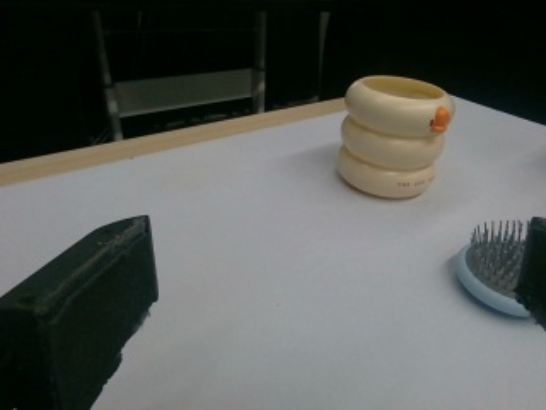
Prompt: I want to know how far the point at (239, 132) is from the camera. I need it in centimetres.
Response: 53.4

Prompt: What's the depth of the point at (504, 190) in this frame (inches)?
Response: 15.4

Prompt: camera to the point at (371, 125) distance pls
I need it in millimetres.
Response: 327

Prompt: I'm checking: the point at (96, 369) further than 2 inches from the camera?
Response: yes

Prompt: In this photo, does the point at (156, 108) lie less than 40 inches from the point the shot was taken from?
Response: no

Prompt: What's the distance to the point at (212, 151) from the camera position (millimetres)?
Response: 433

